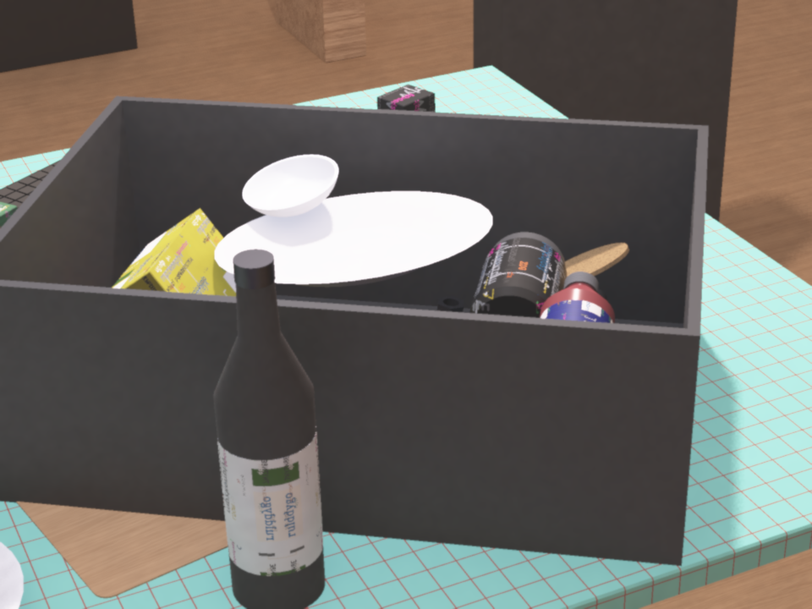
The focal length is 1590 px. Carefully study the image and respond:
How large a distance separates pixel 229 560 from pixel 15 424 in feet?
0.76

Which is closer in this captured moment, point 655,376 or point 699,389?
point 655,376

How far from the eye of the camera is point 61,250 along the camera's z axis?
1497 millimetres

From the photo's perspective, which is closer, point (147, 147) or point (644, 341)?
point (644, 341)

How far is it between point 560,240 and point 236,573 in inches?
21.13

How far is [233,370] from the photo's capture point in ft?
3.87

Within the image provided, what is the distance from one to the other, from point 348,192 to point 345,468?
403mm

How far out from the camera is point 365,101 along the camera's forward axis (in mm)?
2186

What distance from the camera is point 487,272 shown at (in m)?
1.44

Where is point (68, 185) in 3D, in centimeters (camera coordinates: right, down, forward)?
(-31.8, -11.2, 150.4)

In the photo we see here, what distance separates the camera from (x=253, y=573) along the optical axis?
1250 millimetres

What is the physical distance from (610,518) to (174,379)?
1.226 feet

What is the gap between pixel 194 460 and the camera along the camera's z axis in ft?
4.41

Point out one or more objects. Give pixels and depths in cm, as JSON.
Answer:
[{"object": "bottle", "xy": [268, 452], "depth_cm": 118.9}, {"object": "plate", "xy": [361, 237], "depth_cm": 150.5}]

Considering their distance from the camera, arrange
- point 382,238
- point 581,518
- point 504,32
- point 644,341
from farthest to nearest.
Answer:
1. point 504,32
2. point 382,238
3. point 581,518
4. point 644,341

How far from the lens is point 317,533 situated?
125.6 cm

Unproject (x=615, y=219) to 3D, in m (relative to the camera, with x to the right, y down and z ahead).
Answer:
(0.210, -0.085, 1.597)

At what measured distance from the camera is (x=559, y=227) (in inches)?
63.50
